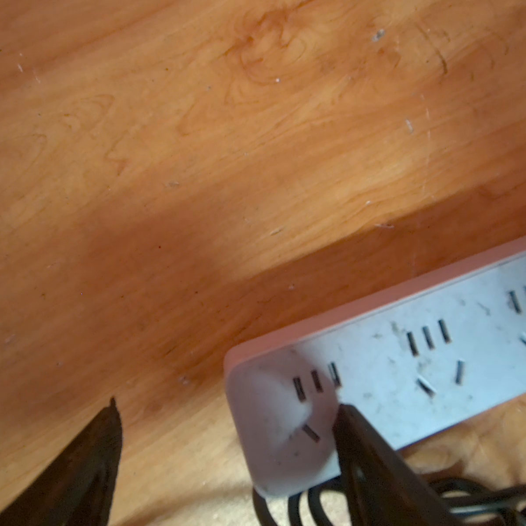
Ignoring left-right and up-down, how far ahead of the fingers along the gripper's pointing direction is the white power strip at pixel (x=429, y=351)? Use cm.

Approx. 1.2 cm.

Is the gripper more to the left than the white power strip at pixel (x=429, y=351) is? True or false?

true

